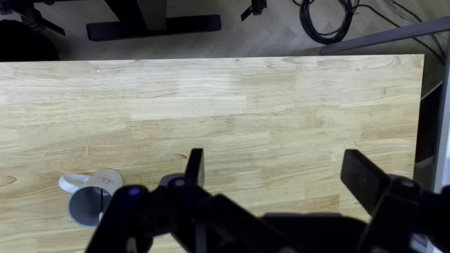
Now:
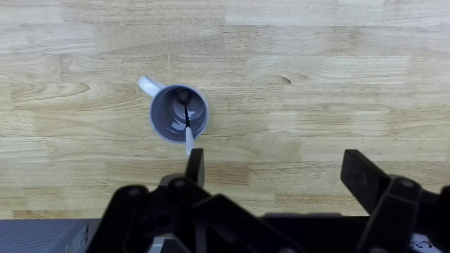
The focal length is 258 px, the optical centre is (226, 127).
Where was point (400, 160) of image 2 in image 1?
[274, 202]
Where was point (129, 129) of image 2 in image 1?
[55, 208]
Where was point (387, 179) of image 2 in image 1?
on the gripper
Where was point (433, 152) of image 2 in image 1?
[296, 194]
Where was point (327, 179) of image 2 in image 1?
hidden
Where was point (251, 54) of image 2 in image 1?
[154, 140]
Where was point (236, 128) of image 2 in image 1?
hidden
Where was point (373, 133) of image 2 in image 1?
[253, 186]
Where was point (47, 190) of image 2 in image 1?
out of view
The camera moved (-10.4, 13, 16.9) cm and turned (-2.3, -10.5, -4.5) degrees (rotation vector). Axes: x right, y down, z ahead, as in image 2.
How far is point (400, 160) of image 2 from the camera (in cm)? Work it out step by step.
Same point in image 1: (274, 202)
Lens distortion: small
With the camera's turn undone = (274, 202) rotated by (2.3, 10.5, 4.5) degrees = (318, 200)
Shift in x = 318 - 400 = -82 px
Pixels from centre = 318 - 226 = 92 px
Depth = (focal length × move right - pixels from centre × move ahead) / shift = (258 × (-10.4) - 92 × 16.9) / (-82) = (-2683.2 - 1554.8) / (-82) = -4238 / (-82) = 51.7 cm
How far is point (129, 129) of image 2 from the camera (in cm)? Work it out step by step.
Same point in image 1: (55, 208)
Lens distortion: small
With the camera's turn undone = (55, 208) rotated by (2.3, 10.5, 4.5) degrees = (113, 179)
Shift in y = 179 - 129 = 50 px
Pixels from centre = 179 - 127 = 52 px
Depth = (focal length × move down - pixels from centre × move ahead) / shift = (258 × 13 - 52 × 16.9) / 50 = (3354 - 878.8) / 50 = 2475.2 / 50 = 49.5 cm
